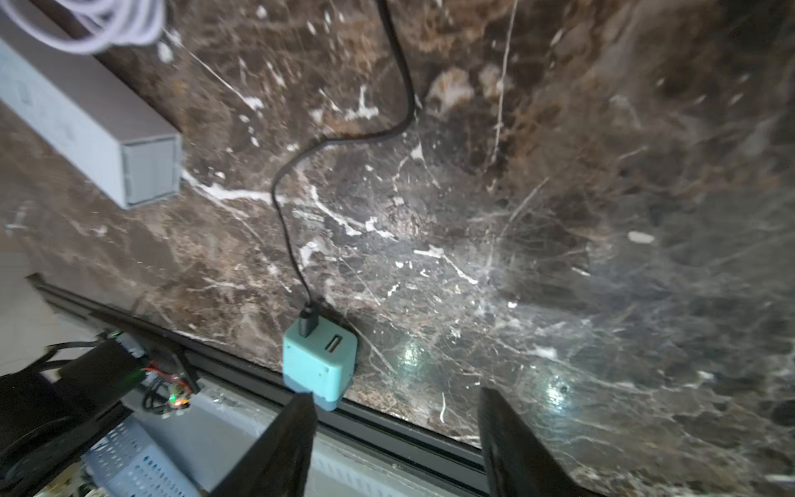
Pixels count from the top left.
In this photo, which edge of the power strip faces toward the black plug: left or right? right
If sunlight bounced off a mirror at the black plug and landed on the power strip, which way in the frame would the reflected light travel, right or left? left
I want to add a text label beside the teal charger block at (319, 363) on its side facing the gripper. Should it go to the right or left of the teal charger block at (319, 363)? right
